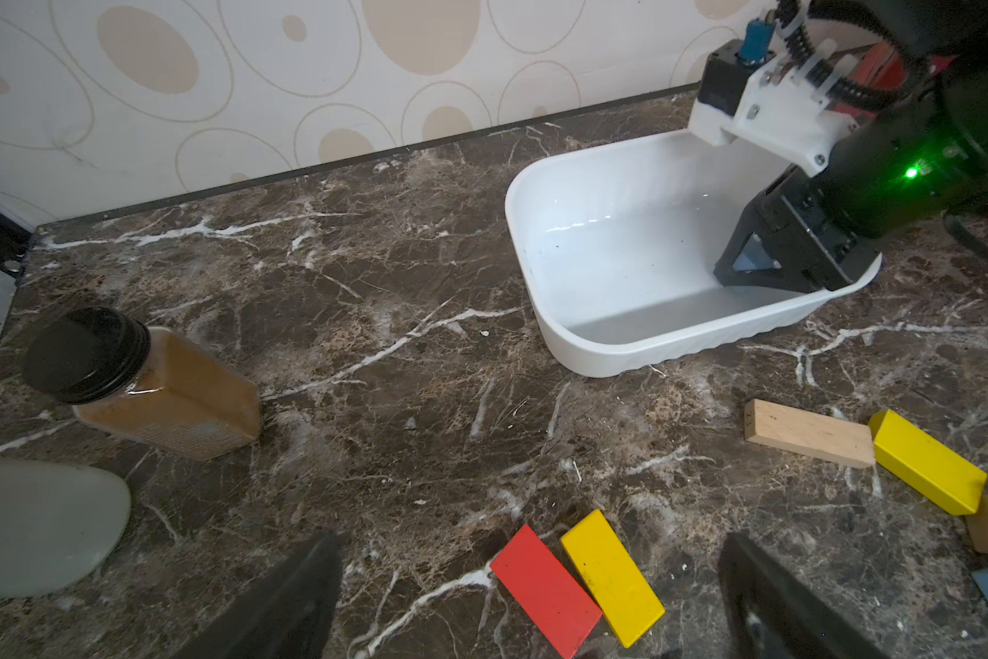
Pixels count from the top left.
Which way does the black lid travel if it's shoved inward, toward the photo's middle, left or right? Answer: Right.
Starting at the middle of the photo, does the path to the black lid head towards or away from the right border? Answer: Away from.
